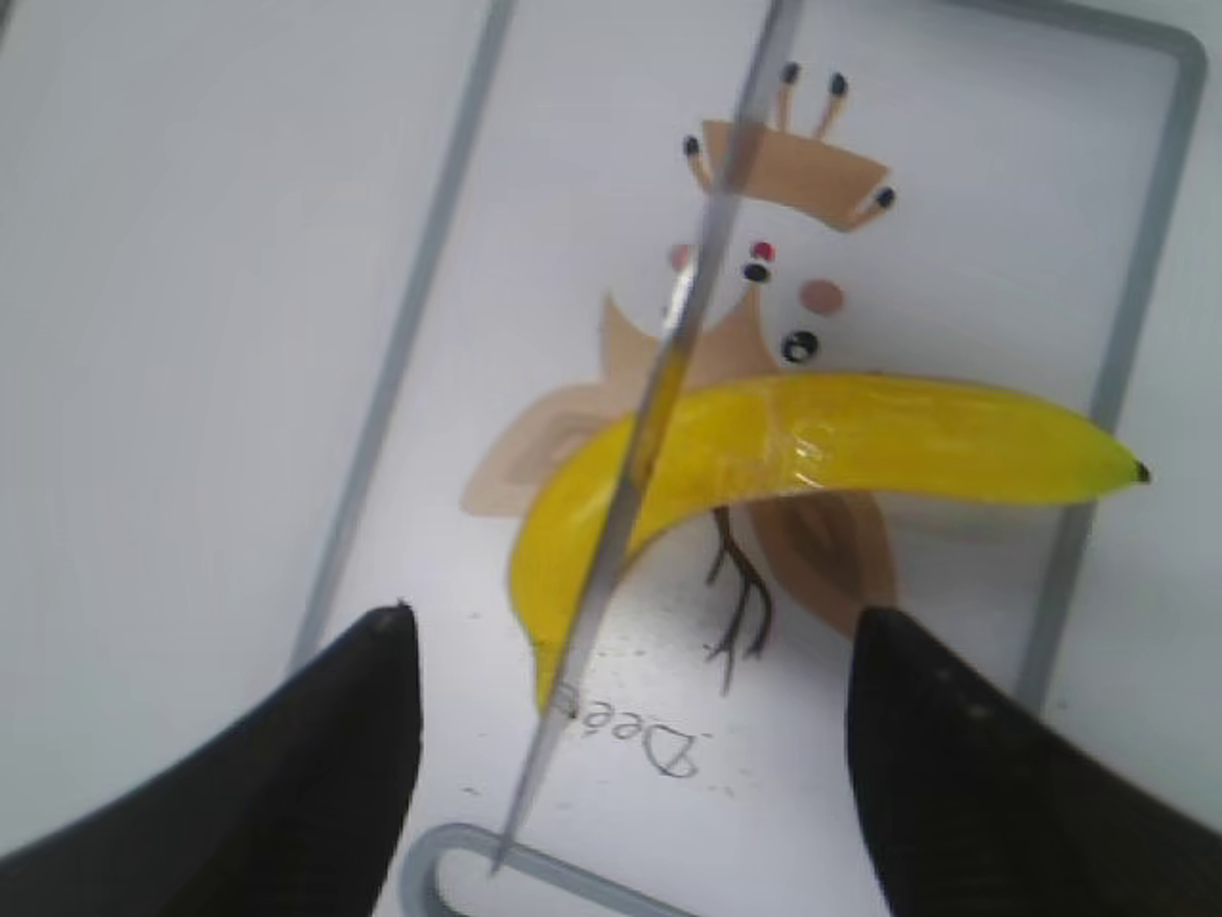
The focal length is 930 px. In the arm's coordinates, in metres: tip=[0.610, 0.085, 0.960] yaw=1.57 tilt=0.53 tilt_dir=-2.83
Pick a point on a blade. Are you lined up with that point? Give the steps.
Blade: at (650, 423)
Going straight down, the gripper lands at: (723, 617)
Error right in the image ≈ -0.018 m
Error up in the image ≈ 0.056 m
Image right, in the arm's axes = (cos(yaw), sin(yaw)) = (cos(1.57), sin(1.57)) = (0.001, 1.000)
Image up, in the arm's axes = (-sin(yaw), cos(yaw)) = (-1.000, 0.001)
Move = error right × image right + error up × image up = -0.018 × (0.001, 1.000) + 0.056 × (-1.000, 0.001) = (-0.056, -0.018) m
Target = tip + move = (0.610, 0.085) + (-0.056, -0.018) = (0.554, 0.067) m
Length of the move = √((-0.056)² + (-0.018)²) = 0.059 m
Lined up (within 0.02 m)? 0.059 ≥ 0.02, so no
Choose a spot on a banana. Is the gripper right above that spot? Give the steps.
Banana: at (860, 449)
Going straight down, the gripper lands at: (723, 617)
Error right in the image ≈ 0.040 m
Error up in the image ≈ 0.048 m
Image right, in the arm's axes = (cos(yaw), sin(yaw)) = (cos(1.57), sin(1.57)) = (0.001, 1.000)
Image up, in the arm's axes = (-sin(yaw), cos(yaw)) = (-1.000, 0.001)
Move = error right × image right + error up × image up = 0.040 × (0.001, 1.000) + 0.048 × (-1.000, 0.001) = (-0.048, 0.040) m
Target = tip + move = (0.610, 0.085) + (-0.048, 0.040) = (0.562, 0.125) m
Length of the move = √((-0.048)² + 0.040²) = 0.062 m
Lined up (within 0.02 m)? 0.062 ≥ 0.02, so no
